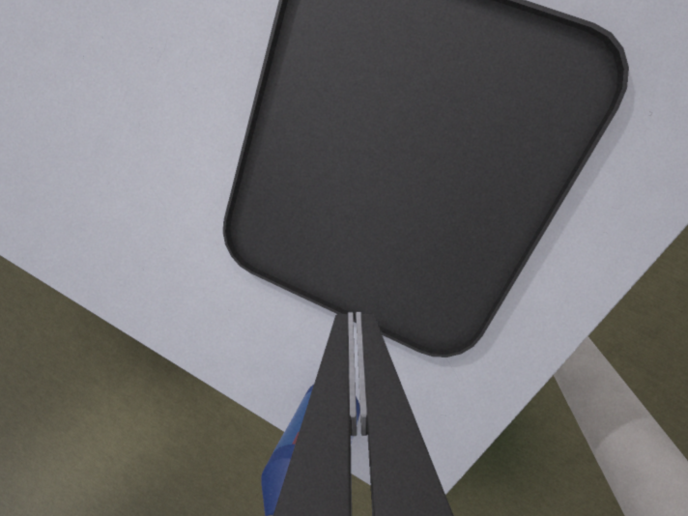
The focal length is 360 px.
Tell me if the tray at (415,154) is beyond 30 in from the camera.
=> no
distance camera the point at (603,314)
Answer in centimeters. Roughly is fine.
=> It's roughly 31 cm from the lens.
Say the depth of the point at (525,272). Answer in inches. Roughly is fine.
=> Approximately 13 in.
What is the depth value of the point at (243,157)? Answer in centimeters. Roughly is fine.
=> About 34 cm.
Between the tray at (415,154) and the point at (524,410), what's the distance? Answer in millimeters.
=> roughly 1300 mm
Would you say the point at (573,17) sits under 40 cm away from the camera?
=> yes
